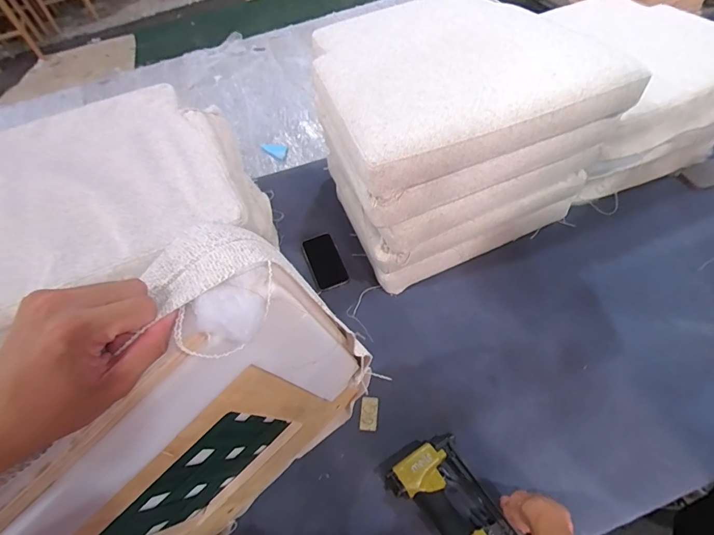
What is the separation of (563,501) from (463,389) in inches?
9.17

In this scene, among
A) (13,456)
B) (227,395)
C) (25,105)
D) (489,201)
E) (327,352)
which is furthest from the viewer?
(25,105)

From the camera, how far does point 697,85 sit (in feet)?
2.901

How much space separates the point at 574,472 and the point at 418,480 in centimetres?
26.7

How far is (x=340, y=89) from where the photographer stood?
0.710m

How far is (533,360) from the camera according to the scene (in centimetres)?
80.6

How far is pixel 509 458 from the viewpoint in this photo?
28.00 inches

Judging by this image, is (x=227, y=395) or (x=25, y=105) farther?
(x=25, y=105)

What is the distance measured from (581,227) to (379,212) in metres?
0.618

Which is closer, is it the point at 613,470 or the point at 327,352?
the point at 327,352

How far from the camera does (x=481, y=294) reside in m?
0.912

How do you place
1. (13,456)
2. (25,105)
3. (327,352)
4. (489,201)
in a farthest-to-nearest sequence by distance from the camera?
(25,105)
(489,201)
(327,352)
(13,456)

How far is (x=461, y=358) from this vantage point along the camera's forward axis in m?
0.824

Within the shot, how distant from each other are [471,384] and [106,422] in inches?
25.84

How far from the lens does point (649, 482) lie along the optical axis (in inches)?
26.59

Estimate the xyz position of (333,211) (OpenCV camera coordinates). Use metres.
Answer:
(-0.065, -0.155, 1.114)

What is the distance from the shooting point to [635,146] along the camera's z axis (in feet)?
3.002

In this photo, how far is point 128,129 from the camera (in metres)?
0.830

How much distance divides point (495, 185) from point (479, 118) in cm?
18.0

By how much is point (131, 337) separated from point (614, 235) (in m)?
1.060

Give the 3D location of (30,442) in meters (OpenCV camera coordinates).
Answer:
(-0.199, 0.107, 0.247)

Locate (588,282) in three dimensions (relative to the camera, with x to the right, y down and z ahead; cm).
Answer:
(51.6, 3.3, 90.3)

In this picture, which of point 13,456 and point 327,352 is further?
point 327,352
